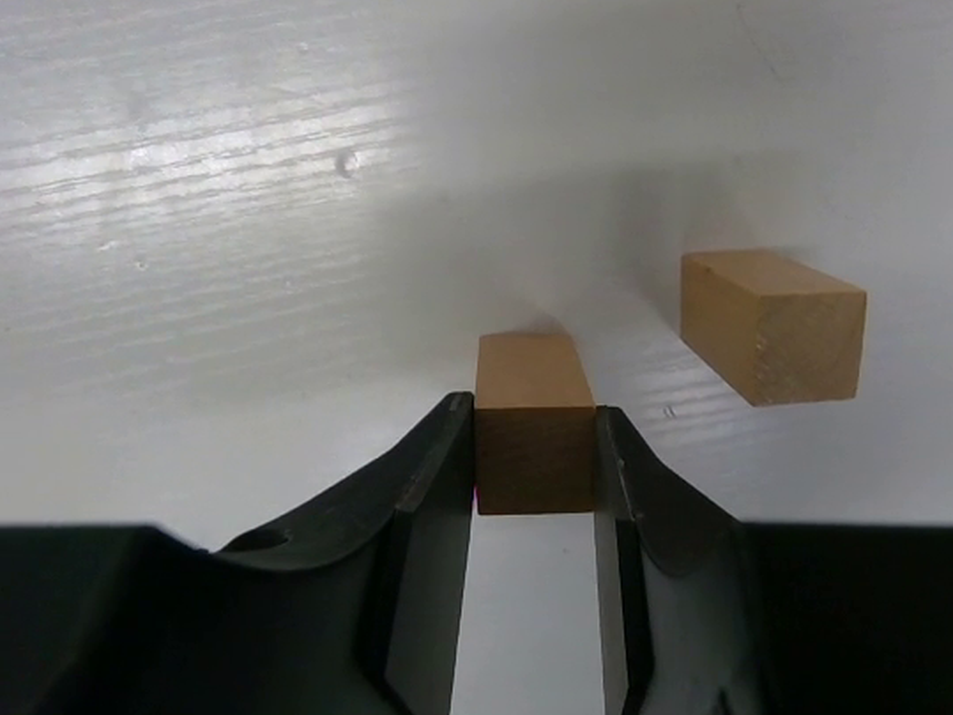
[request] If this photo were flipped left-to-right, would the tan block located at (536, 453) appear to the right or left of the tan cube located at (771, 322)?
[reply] right
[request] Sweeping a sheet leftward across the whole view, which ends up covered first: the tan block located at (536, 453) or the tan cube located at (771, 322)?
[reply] the tan cube
